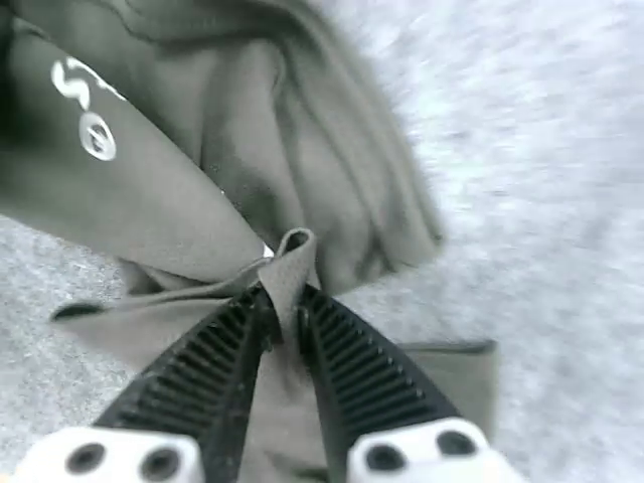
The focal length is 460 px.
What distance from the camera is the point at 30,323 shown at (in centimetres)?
20.0

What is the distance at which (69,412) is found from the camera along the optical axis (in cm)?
22.2

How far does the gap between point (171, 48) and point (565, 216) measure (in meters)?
0.15

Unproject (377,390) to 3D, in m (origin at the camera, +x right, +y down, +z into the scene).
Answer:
(0.012, 0.031, 0.091)

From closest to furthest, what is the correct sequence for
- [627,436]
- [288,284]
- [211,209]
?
[288,284]
[211,209]
[627,436]

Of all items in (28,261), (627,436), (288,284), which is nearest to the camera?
(288,284)

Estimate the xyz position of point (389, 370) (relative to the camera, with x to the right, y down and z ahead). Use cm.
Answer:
(1.5, 2.8, 9.6)

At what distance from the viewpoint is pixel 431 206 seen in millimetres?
174

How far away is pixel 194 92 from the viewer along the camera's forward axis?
6.02 inches

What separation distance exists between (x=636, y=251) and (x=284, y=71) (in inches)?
6.06

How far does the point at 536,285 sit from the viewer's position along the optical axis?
7.44 inches

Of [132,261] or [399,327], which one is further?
[399,327]

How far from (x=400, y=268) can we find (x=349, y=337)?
8.3cm

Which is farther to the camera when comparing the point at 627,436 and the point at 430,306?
the point at 627,436

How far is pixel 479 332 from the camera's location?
0.20 metres

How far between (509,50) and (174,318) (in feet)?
0.50

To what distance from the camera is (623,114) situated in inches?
6.31

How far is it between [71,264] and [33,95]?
0.232ft

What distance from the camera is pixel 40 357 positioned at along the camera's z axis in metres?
0.21

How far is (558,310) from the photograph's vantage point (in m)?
0.19

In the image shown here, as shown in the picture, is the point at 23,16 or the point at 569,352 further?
the point at 569,352

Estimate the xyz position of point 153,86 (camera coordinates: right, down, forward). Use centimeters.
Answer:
(-5.4, -4.9, 15.2)

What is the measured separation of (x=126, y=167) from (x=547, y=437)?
22.7cm
